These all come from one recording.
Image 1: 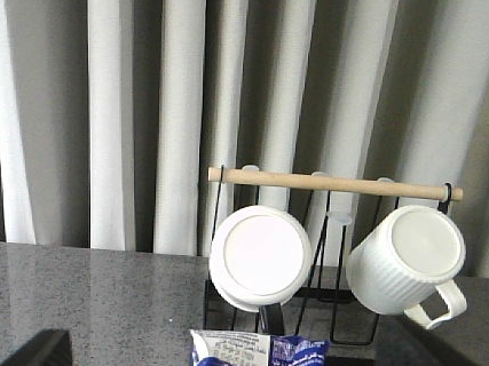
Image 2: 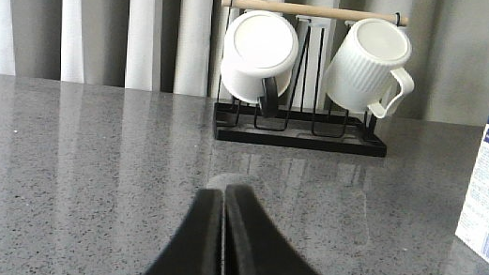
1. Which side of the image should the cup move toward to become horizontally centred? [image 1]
left
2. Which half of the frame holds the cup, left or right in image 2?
right
